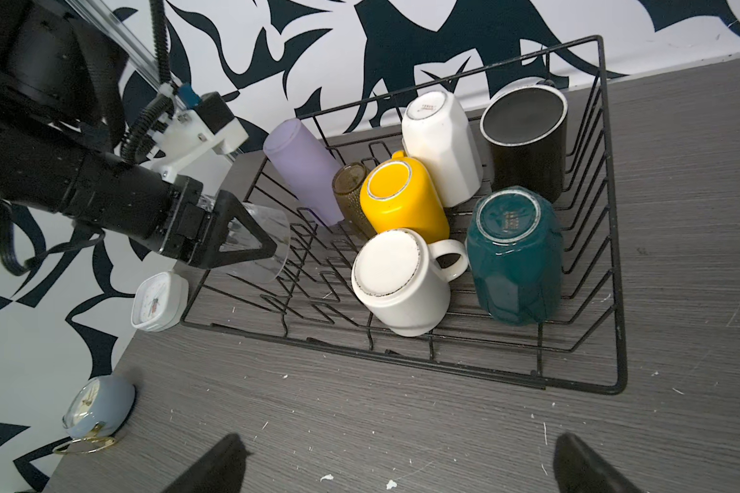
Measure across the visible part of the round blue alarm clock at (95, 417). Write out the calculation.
Real size ≈ 8.3 cm
Edge pixels: (70, 405), (117, 428)
Size in the image = √((117 − 70)² + (428 − 405)²) = 52 px
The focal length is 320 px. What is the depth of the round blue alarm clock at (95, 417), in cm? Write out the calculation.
Distance = focal length × real size / size in the image = 320 × 8.3 / 52 = 51.1 cm
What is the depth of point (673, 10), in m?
0.401
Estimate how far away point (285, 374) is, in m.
0.430
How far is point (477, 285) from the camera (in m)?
0.292
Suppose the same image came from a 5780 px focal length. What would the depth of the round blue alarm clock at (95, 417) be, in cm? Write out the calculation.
Distance = focal length × real size / size in the image = 5780 × 8.3 / 52 = 922.6 cm
